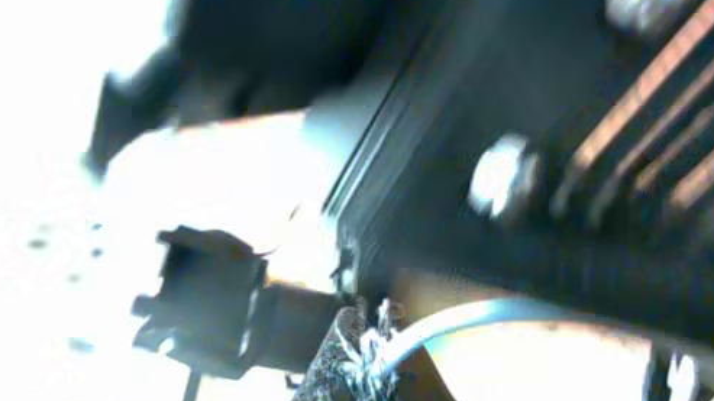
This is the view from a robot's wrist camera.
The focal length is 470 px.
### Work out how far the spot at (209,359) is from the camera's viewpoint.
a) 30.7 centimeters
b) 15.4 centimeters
a

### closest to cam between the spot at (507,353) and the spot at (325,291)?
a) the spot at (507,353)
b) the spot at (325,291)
a

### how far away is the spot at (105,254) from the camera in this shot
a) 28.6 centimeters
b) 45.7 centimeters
a

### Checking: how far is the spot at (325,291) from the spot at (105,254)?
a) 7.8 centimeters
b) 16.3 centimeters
b

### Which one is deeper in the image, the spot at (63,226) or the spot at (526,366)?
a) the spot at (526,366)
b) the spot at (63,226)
b

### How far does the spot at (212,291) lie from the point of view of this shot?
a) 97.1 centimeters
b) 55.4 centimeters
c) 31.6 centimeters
c

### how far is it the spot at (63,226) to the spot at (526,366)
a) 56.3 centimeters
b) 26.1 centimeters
b

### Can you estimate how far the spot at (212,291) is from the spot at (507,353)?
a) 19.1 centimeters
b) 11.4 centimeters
a

